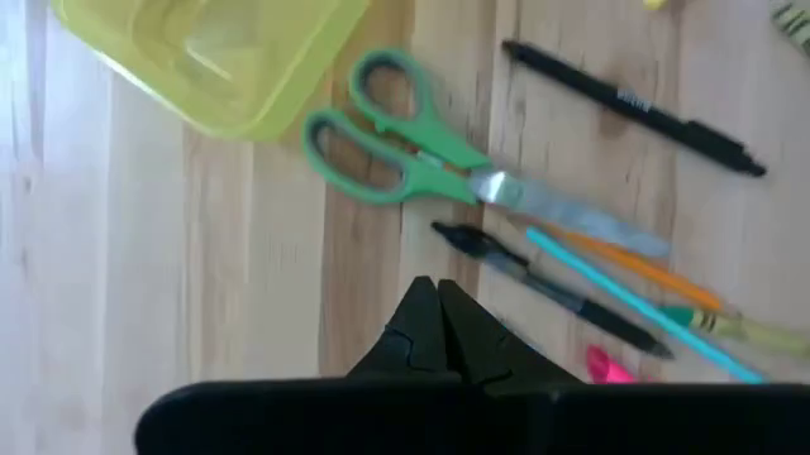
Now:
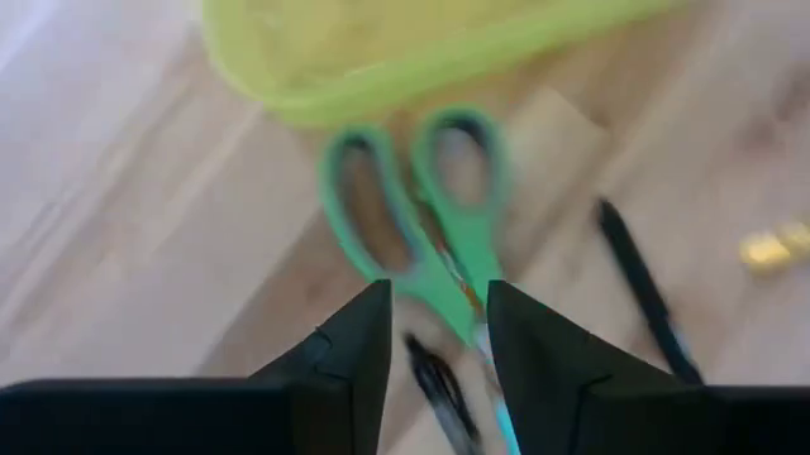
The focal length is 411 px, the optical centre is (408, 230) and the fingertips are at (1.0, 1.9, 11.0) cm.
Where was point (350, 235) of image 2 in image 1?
[358, 186]
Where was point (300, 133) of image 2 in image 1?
[281, 141]
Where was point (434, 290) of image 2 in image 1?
[427, 181]
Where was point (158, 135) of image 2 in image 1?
[207, 187]
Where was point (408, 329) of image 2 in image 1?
[429, 221]
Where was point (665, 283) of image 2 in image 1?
[597, 69]
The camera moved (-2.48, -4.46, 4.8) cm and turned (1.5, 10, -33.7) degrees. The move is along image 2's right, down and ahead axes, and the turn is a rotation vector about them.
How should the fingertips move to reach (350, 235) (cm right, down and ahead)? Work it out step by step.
Same point in image 1: (358, 186)
Lens distortion: small
Corrected for the turn = (358, 186) rotated by (-1.5, -10, 33.7) degrees = (319, 153)
Shift in y = 153 - 235 = -82 px
Pixels from centre = 153 - 230 = -77 px
Depth = (focal length * move down - pixels from centre * move ahead) / shift = (411 * (-4.46) - (-77) * 4.8) / (-82) = (-1833.06 - (-369.6)) / (-82) = -1463.46 / (-82) = 17.8 cm
Right of the camera = (x - centre x) * depth / focal length = (350 - 408) * 17.8 / 411 = -2.5 cm
Down from the camera = (y - centre y) * depth / focal length = (235 - 230) * 17.8 / 411 = 0.2 cm
Offset = (right, down, depth) - fingertips = (-2.5, 0.2, 17.8) - (1.0, 1.9, 11.0) = (-3.5, -1.7, 6.8) cm
Between the fingers? no
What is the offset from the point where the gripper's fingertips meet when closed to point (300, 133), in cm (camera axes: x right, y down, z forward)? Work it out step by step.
Same point in image 1: (281, 141)
Lens distortion: small
Corrected for the turn = (281, 141) rotated by (-1.5, -10, 33.7) degrees = (276, 68)
Shift in y = 68 - 133 = -65 px
Pixels from centre = 68 - 230 = -162 px
Depth = (focal length * move down - pixels from centre * move ahead) / shift = (411 * (-4.46) - (-162) * 4.8) / (-65) = (-1833.06 - (-777.6)) / (-65) = -1055.46 / (-65) = 16.2 cm
Right of the camera = (x - centre x) * depth / focal length = (300 - 408) * 16.2 / 411 = -4.3 cm
Down from the camera = (y - centre y) * depth / focal length = (133 - 230) * 16.2 / 411 = -3.8 cm
Offset = (right, down, depth) - fingertips = (-4.3, -3.8, 16.2) - (1.0, 1.9, 11.0) = (-5.3, -5.7, 5.2) cm
Between the fingers? no
